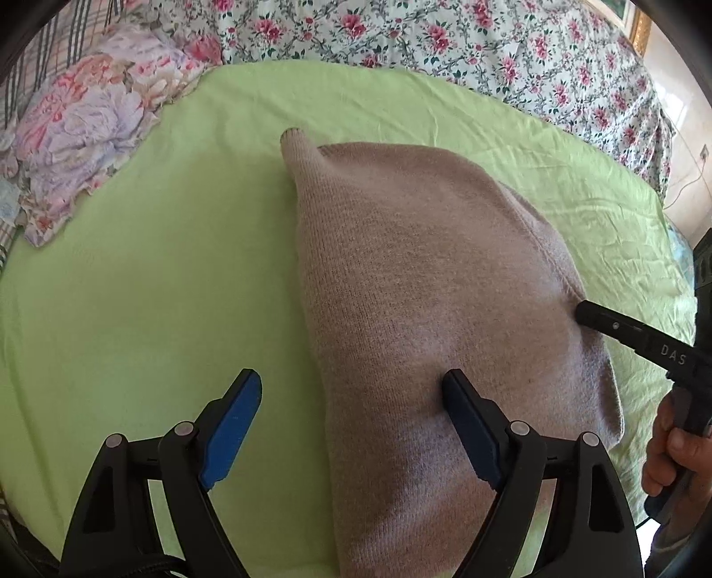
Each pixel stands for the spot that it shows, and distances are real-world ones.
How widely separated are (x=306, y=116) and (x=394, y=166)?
0.615 ft

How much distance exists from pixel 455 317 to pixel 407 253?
41 millimetres

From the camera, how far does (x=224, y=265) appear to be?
0.196m

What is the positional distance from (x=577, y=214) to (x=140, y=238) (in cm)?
58.1

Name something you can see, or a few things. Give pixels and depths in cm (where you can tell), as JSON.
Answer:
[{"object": "rose-print bedspread", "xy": [445, 40]}, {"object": "folded beige knit garment", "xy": [423, 276], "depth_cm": 13.5}, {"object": "light green sheet", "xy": [147, 284], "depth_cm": 17.7}]

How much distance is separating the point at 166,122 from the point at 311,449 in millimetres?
460

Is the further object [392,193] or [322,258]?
[392,193]

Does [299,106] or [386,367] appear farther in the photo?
[299,106]

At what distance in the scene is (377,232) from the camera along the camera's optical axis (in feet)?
0.469

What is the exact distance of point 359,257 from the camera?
135mm

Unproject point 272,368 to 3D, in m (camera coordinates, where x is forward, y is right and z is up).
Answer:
(0.163, -0.049, -0.044)

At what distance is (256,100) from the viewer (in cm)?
30.3

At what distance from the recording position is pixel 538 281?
0.527 feet

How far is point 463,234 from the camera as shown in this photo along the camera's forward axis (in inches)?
6.21

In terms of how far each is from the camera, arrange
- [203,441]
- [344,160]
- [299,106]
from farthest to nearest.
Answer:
[299,106] > [344,160] > [203,441]

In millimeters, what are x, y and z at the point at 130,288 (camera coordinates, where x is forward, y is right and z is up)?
(172, -181, 8)

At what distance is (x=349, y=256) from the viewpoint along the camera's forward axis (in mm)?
135

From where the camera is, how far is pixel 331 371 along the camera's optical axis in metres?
0.119
